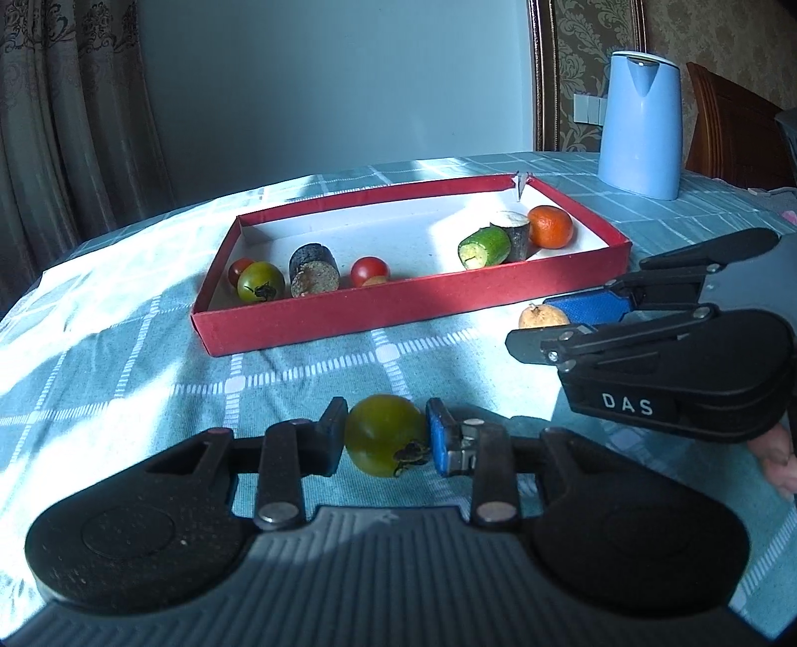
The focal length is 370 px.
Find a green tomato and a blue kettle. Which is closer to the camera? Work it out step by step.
Green tomato: pixel (382, 432), depth ≈ 12.6 cm
Blue kettle: pixel (640, 125), depth ≈ 40.4 cm
Compare the depths: 12.6 < 40.4
Answer: green tomato
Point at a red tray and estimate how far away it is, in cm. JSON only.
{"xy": [399, 306], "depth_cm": 22.3}
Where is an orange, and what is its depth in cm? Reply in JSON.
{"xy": [549, 227], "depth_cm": 28.7}
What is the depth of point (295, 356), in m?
0.22
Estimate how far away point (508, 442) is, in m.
0.09
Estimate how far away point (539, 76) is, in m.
0.82
